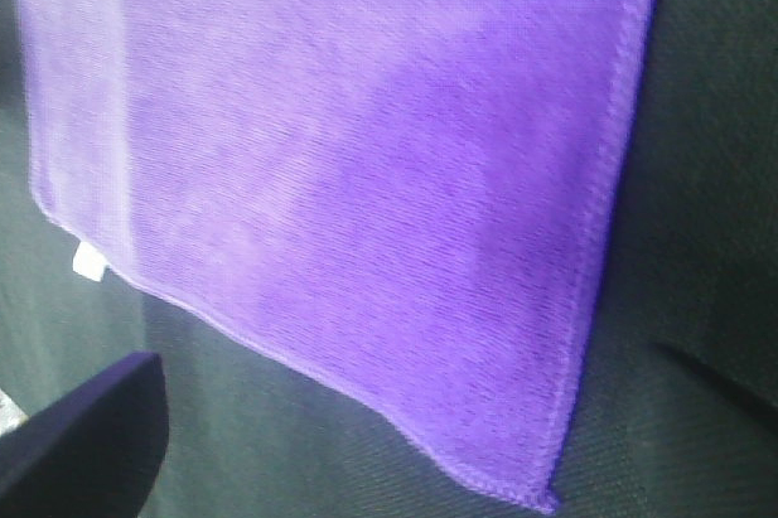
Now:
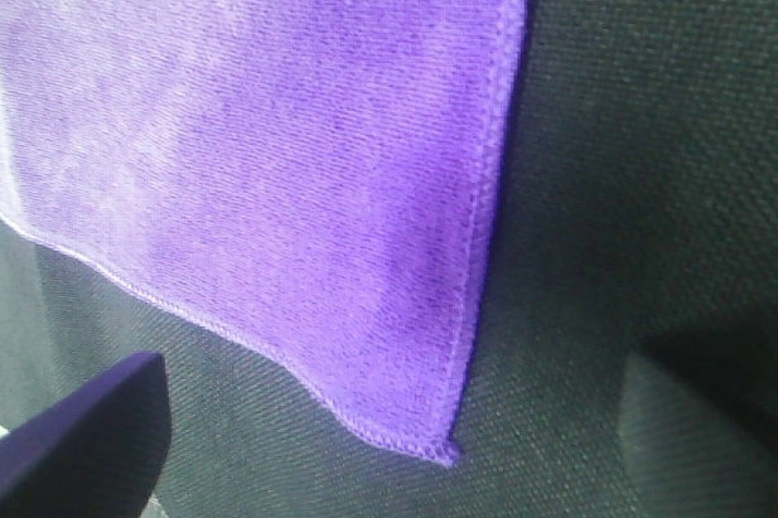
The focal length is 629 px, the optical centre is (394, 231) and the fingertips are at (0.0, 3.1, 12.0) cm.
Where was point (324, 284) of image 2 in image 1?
[427, 336]
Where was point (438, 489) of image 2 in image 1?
out of view
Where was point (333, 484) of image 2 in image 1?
out of view
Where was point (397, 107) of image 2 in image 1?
[509, 178]
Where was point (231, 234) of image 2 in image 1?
[338, 287]
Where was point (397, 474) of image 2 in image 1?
out of view
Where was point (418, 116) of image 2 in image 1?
[528, 186]
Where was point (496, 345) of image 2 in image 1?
[599, 397]
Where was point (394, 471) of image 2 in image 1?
out of view
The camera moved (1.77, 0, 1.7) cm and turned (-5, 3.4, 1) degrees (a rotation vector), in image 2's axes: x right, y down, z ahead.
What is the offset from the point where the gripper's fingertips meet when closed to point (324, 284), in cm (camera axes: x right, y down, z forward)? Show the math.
Same point in image 1: (427, 336)
Lens distortion: small
Corrected for the turn = (427, 336) rotated by (5, -3.4, -1) degrees = (391, 280)
Shift in x = 391 − 324 = 67 px
Pixels from centre = 391 − 394 = -3 px
Depth = (focal length × move right − pixels from centre × move ahead) ÷ shift = (629 × 1.77 − (-3) × 1.7) ÷ 67 = (1113.33 − (-5.1)) ÷ 67 = 1118.43 ÷ 67 = 16.7 cm
Right of the camera = (x − centre x) × depth ÷ focal length = (324 − 394) × 16.7 ÷ 629 = -1.9 cm
Down from the camera = (y − centre y) × depth ÷ focal length = (284 − 231) × 16.7 ÷ 629 = 1.4 cm
Offset = (right, down, depth) − fingertips = (-1.9, 1.4, 16.7) − (0.0, 3.1, 12.0) = (-1.9, -1.7, 4.7) cm
Would the fingertips close on that exact spot? no
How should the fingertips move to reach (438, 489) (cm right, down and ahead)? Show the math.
Same point in image 1: out of view, so can't triangulate
Depth by eye ≈ 16.4 cm
Right of the camera = (x − centre x) × depth ÷ focal length = (438 − 394) × 16.4 ÷ 629 = 1.1 cm
Down from the camera = (y − centre y) × depth ÷ focal length = (489 − 231) × 16.4 ÷ 629 = 6.7 cm
Offset = (right, down, depth) − fingertips = (1.1, 6.7, 16.4) − (0.0, 3.1, 12.0) = (1.1, 3.6, 4.4) cm
Would the fingertips close on that exact spot? no
